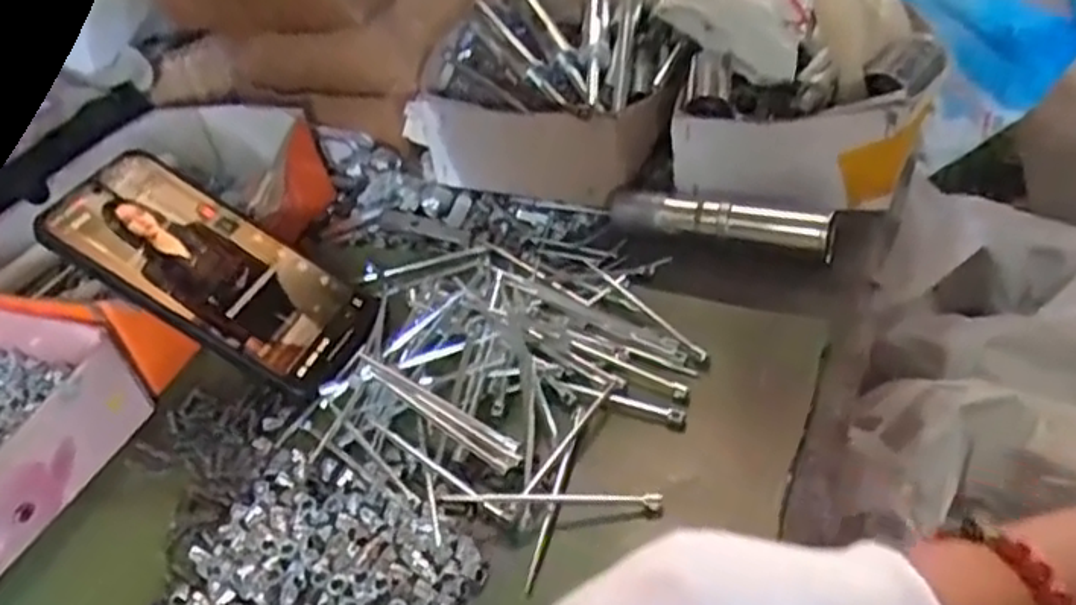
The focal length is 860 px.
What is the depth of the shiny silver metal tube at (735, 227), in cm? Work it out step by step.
Edges: (609, 212), (833, 238)
Actual span across the view ≈ 12.5 cm
Apparent span = √((833 − 609)² + (238 − 212)²) = 226 px
Depth = focal length × actual span ÷ apparent span = 860 × 12.5 ÷ 226 = 47.6 cm
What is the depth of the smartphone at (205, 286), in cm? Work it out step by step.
Edges: (72, 189), (346, 363)
Actual span across the view ≈ 16.8 cm
Apparent span = √((346 − 72)² + (363 − 189)²) = 325 px
Depth = focal length × actual span ÷ apparent span = 860 × 16.8 ÷ 325 = 44.5 cm
